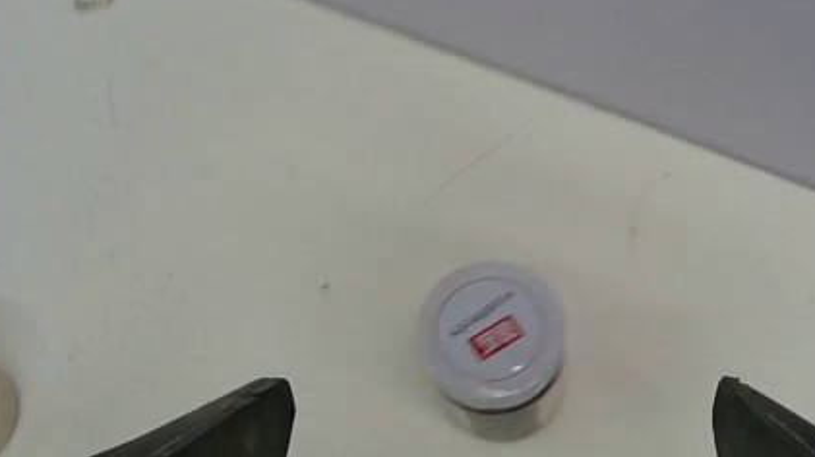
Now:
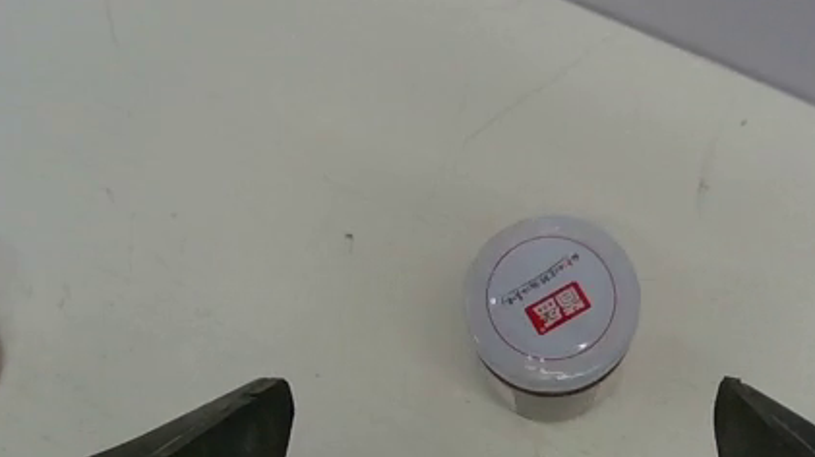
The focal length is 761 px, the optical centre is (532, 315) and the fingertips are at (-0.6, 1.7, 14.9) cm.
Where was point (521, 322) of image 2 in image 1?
[466, 350]
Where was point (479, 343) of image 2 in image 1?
[432, 370]
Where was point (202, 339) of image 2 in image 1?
[196, 381]
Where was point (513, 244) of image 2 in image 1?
[459, 286]
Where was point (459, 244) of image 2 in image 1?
[423, 289]
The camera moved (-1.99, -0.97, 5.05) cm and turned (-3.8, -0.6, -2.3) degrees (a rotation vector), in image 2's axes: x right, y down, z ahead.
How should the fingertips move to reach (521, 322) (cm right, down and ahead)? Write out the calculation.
Match in image 1: (466, 350)
Lens distortion: small
With the camera's turn undone = (466, 350) rotated by (3.8, 0.6, 2.3) degrees = (474, 297)
Shift in x = 474 - 521 = -47 px
Pixels from centre = 474 - 532 = -58 px
Depth = (focal length × move right - pixels from centre × move ahead) / shift = (761 × (-1.99) - (-58) × 5.05) / (-47) = (-1514.39 - (-292.9)) / (-47) = -1221.49 / (-47) = 26.0 cm
Right of the camera = (x - centre x) × depth / focal length = (521 - 532) × 26.0 / 761 = -0.4 cm
Down from the camera = (y - centre y) × depth / focal length = (322 - 315) × 26.0 / 761 = 0.2 cm
Offset = (right, down, depth) - fingertips = (-0.4, 0.2, 26.0) - (-0.6, 1.7, 14.9) = (0.2, -1.5, 11.1) cm
Between the fingers? no
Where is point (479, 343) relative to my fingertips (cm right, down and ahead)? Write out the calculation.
Match in image 1: (432, 370)
Lens distortion: small
With the camera's turn undone = (432, 370) rotated by (3.8, 0.6, 2.3) degrees = (439, 316)
Shift in x = 439 - 479 = -40 px
Pixels from centre = 439 - 532 = -93 px
Depth = (focal length × move right - pixels from centre × move ahead) / shift = (761 × (-1.99) - (-93) × 5.05) / (-40) = (-1514.39 - (-469.65)) / (-40) = -1044.74 / (-40) = 26.1 cm
Right of the camera = (x - centre x) × depth / focal length = (479 - 532) × 26.1 / 761 = -1.8 cm
Down from the camera = (y - centre y) × depth / focal length = (343 - 315) × 26.1 / 761 = 1.0 cm
Offset = (right, down, depth) - fingertips = (-1.8, 1.0, 26.1) - (-0.6, 1.7, 14.9) = (-1.2, -0.7, 11.2) cm
Between the fingers? no
